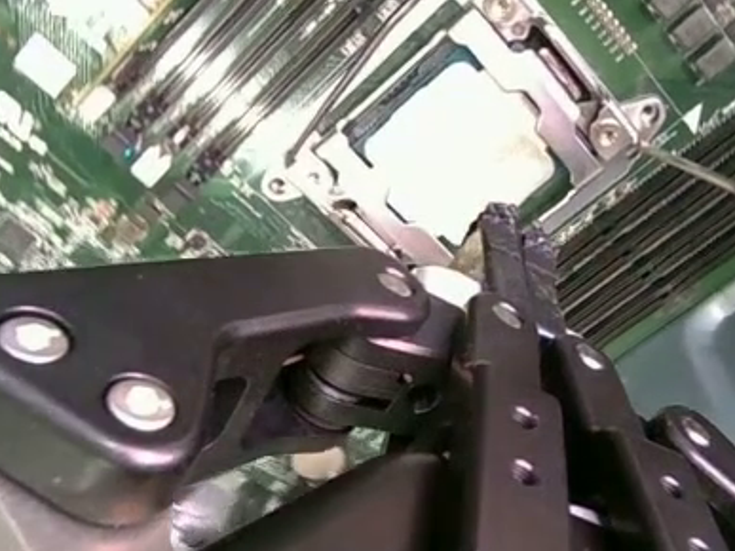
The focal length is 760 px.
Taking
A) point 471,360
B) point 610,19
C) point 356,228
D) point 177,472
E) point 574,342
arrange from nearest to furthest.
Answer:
1. point 177,472
2. point 471,360
3. point 574,342
4. point 610,19
5. point 356,228

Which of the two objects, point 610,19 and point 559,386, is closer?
point 559,386

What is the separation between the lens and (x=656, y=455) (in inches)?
3.71

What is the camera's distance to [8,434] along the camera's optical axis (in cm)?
6.9

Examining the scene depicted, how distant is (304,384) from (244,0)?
0.13m

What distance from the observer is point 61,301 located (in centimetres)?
8.0

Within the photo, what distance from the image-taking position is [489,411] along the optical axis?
0.09 metres

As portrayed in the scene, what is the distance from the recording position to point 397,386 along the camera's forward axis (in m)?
0.11

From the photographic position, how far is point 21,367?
0.229 ft

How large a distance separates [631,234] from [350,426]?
0.14 meters

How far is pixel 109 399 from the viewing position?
0.07m

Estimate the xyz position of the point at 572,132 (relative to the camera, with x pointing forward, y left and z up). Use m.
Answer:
(0.206, -0.057, 0.040)

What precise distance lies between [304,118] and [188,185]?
3.8 cm

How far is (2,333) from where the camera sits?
73mm

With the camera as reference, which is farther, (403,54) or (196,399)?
(403,54)

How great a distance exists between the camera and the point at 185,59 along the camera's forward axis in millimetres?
210

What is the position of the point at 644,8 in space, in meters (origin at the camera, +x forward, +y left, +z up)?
(0.196, -0.073, 0.070)

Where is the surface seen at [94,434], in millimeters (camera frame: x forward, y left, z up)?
(67, 23, -14)

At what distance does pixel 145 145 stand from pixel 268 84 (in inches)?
1.45

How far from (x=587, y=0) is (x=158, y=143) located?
0.12m

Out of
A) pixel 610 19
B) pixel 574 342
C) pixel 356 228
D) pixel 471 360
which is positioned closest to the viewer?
pixel 471 360

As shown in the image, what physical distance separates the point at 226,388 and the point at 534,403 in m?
0.04

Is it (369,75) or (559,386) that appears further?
(369,75)
